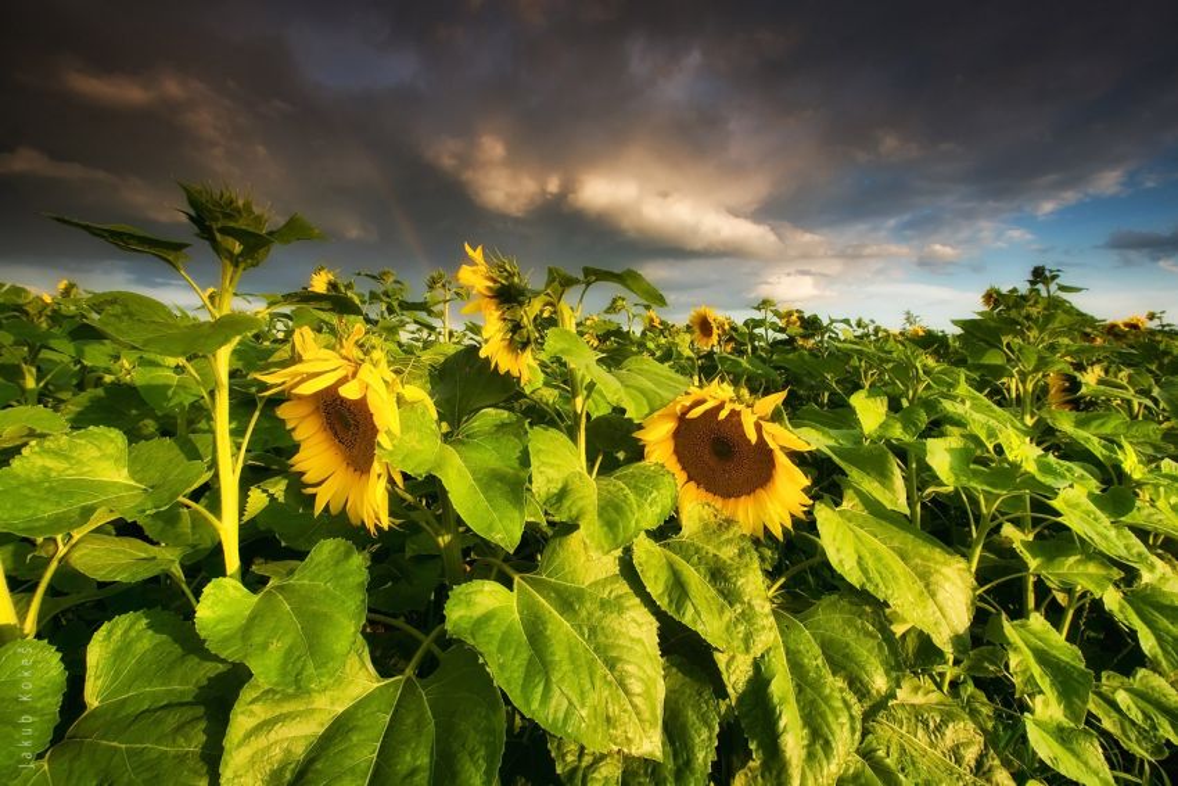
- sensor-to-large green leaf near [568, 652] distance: 74.5cm
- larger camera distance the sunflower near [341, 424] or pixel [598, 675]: The sunflower near [341, 424]
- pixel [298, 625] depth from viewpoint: 69.1cm
